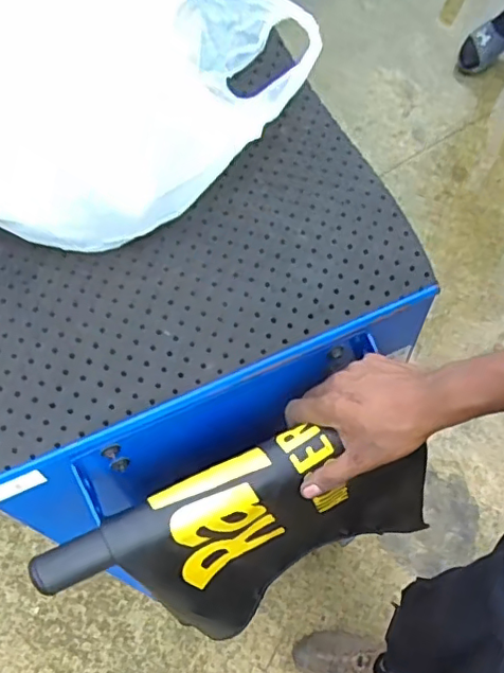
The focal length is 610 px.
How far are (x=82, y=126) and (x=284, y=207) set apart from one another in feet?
0.613

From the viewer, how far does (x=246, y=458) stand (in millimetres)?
536

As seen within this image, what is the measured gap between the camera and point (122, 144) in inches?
23.78

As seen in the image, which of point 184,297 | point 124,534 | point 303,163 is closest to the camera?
point 124,534

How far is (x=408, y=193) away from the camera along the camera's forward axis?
1.940m

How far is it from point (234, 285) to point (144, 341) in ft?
0.324

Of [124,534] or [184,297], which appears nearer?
[124,534]

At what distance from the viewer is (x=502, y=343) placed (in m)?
1.684

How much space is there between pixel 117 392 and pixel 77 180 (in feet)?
0.595

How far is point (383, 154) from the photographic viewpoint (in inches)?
79.17

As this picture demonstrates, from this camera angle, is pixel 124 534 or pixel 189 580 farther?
pixel 189 580

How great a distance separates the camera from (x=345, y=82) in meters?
2.151

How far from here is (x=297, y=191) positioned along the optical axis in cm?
64.6

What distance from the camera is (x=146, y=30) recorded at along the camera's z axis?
620 mm

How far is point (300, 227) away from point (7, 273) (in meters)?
0.273

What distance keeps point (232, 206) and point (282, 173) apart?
0.203ft

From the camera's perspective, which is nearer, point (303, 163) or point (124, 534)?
point (124, 534)

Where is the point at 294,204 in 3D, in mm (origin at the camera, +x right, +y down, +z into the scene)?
(45, -120, 639)

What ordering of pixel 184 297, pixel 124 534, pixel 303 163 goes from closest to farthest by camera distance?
pixel 124 534, pixel 184 297, pixel 303 163

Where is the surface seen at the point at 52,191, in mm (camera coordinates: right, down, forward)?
(-165, -112, 578)

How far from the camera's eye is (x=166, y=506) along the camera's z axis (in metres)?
0.519

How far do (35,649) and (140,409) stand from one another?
1.105 metres

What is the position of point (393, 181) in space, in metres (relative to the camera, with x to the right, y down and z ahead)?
(0.436, -0.440, 1.976)
